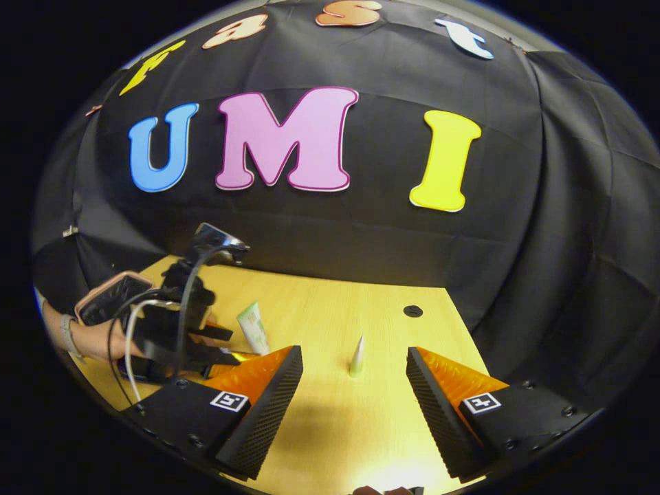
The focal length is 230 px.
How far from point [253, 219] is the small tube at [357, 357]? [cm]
48.9 cm.
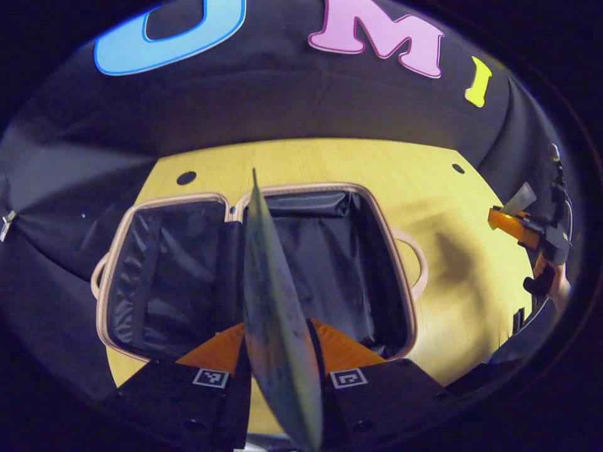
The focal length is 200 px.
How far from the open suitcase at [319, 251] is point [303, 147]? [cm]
33.2 cm.
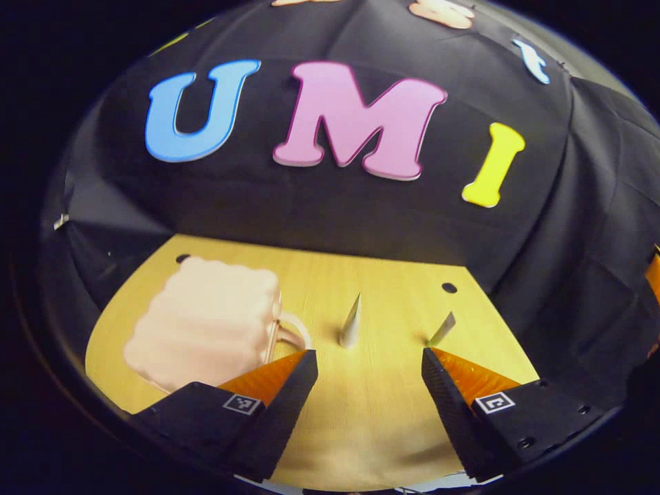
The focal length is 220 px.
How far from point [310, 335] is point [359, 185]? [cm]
41.1 cm.
